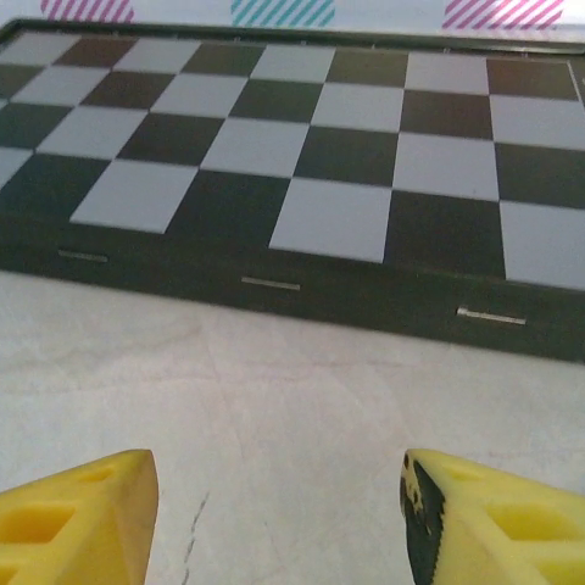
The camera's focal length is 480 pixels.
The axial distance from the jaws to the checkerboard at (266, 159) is 5.5 in.
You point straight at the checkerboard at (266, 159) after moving 0.2 in left and 1.3 in up.
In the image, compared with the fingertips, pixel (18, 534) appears lower.
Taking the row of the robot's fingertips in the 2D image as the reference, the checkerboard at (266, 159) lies above it.
